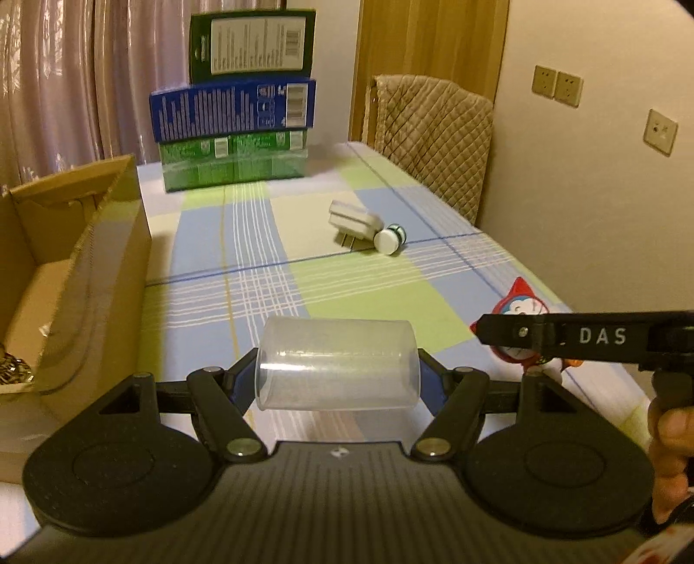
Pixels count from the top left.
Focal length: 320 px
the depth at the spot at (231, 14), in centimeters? 35.9
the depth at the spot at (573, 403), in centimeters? 6.6
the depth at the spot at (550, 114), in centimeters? 69.5
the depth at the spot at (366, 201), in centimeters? 52.8
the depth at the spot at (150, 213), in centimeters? 45.9
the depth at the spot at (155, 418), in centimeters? 6.5
